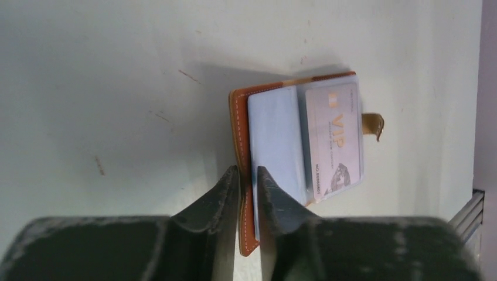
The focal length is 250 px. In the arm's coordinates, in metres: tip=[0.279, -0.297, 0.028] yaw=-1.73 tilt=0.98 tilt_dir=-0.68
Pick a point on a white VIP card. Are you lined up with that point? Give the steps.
White VIP card: pixel (332, 102)
Going straight down, the gripper lands at: (246, 171)
Error right in the image ≈ 0.081 m
Error up in the image ≈ 0.044 m
Image right, in the arm's axes = (cos(yaw), sin(yaw)) = (cos(-1.73), sin(-1.73)) = (-0.159, -0.987)
Image up, in the arm's axes = (-sin(yaw), cos(yaw)) = (0.987, -0.159)
Move = error right × image right + error up × image up = 0.081 × (-0.159, -0.987) + 0.044 × (0.987, -0.159) = (0.031, -0.087) m
New position = tip + move = (0.279, -0.297) + (0.031, -0.087) = (0.310, -0.384) m
Length of the move = √(0.031² + (-0.087)²) = 0.092 m
Lined up (within 0.02 m)? 0.092 ≥ 0.02, so no
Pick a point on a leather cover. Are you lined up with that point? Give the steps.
Leather cover: pixel (238, 95)
Going straight down, the gripper lands at: (246, 171)
Error right in the image ≈ -0.005 m
Error up in the image ≈ 0.045 m
Image right, in the arm's axes = (cos(yaw), sin(yaw)) = (cos(-1.73), sin(-1.73)) = (-0.159, -0.987)
Image up, in the arm's axes = (-sin(yaw), cos(yaw)) = (0.987, -0.159)
Move = error right × image right + error up × image up = -0.005 × (-0.159, -0.987) + 0.045 × (0.987, -0.159) = (0.045, -0.002) m
New position = tip + move = (0.279, -0.297) + (0.045, -0.002) = (0.324, -0.299) m
Length of the move = √(0.045² + (-0.002)²) = 0.045 m
Lined up (within 0.02 m)? 0.045 ≥ 0.02, so no
